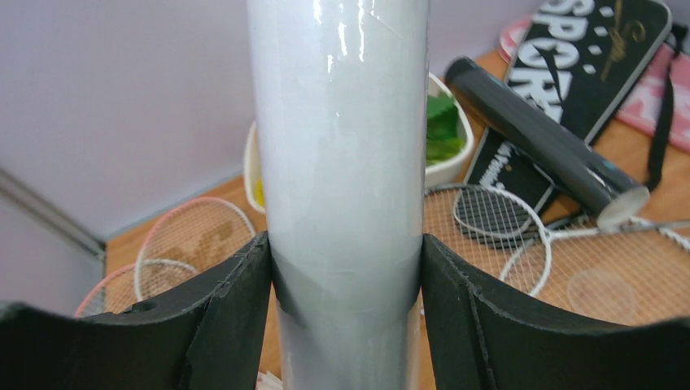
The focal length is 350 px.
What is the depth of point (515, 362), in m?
0.06
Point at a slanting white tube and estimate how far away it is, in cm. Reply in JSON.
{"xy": [338, 50], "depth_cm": 9.3}
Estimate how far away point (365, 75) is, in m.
0.10
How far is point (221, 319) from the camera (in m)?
0.08
